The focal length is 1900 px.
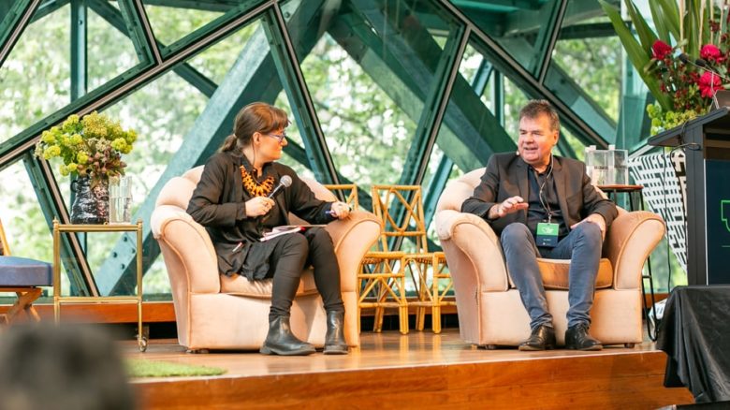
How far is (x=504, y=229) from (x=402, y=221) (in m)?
4.83

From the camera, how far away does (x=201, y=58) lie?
1207 centimetres

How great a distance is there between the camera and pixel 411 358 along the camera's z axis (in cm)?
715

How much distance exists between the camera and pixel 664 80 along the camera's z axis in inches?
407

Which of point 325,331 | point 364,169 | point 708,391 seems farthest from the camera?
point 364,169

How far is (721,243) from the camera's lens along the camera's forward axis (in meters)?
7.31

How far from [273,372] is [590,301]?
82.5 inches

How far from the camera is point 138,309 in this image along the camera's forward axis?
8.33 m

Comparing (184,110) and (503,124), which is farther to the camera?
(503,124)

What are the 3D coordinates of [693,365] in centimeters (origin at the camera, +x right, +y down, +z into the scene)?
(110, 54, 635)

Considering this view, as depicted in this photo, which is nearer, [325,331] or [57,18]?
[325,331]

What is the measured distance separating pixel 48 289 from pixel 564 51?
19.1 feet

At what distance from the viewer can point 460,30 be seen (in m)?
13.8

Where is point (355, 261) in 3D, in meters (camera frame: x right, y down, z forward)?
(-0.04, 0.24, 7.99)

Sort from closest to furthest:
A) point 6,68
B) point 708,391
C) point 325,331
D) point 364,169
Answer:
point 708,391 → point 325,331 → point 6,68 → point 364,169

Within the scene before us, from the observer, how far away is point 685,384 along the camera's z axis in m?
6.38

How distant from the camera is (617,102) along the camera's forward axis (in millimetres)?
15096

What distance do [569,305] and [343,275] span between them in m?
0.95

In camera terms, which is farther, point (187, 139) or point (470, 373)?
point (187, 139)

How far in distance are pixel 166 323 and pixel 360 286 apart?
1.70 m

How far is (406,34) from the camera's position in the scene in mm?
13501

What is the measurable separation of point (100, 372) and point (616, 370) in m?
6.17

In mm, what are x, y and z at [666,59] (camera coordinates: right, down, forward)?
(1602, -772, 10085)
